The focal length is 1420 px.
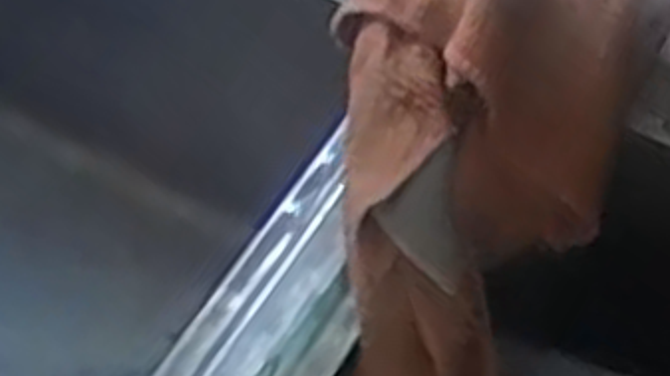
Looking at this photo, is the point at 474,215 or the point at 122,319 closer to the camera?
the point at 474,215

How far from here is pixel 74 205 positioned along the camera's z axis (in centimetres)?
81.9

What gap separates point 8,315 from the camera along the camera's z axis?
0.77m

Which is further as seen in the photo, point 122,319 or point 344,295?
point 122,319

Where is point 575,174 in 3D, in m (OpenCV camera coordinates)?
(0.081, -0.005, 0.473)

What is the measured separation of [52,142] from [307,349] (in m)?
0.43

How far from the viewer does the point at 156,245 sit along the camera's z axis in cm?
76.4

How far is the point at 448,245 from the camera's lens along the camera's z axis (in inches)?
18.00

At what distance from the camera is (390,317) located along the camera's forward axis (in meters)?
0.46

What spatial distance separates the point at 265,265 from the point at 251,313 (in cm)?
1.8

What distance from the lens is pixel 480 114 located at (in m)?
0.46

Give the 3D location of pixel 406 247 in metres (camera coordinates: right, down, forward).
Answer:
(0.023, 0.019, 0.453)

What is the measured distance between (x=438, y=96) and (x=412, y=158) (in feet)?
0.07

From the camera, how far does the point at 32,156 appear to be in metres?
0.84

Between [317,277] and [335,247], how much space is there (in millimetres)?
12

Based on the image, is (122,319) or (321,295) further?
(122,319)

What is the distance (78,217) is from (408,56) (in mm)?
386

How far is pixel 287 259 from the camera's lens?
18.56 inches

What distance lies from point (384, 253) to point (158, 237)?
33.8cm

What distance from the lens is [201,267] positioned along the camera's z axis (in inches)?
29.17

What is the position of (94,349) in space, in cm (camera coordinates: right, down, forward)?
(-12.1, 8.1, 73.3)
